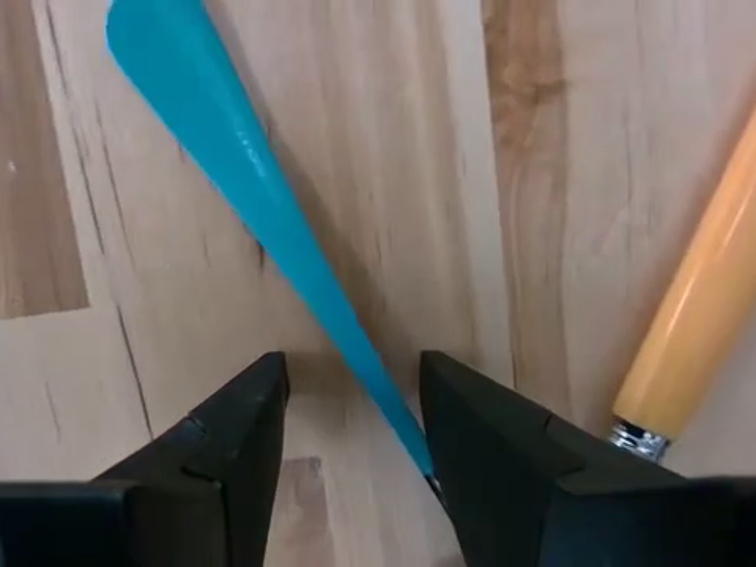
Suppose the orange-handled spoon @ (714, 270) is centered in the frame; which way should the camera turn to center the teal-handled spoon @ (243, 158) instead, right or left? left
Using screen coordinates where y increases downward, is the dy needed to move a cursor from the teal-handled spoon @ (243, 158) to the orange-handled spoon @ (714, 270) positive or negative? positive
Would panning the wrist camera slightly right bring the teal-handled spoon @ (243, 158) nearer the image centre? no
